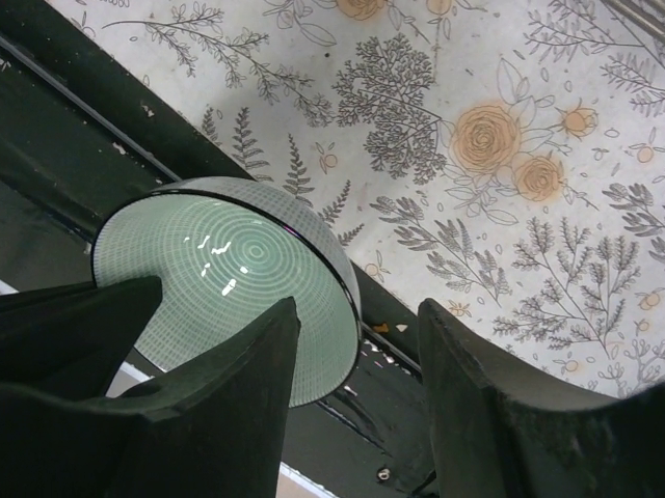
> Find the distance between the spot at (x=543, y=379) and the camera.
0.079 m
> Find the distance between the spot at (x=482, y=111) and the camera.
0.252 m
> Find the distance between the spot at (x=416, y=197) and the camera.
0.270 m
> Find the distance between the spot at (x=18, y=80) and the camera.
0.257 m
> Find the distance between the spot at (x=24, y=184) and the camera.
0.274 m
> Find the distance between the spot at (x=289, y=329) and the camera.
0.133 m
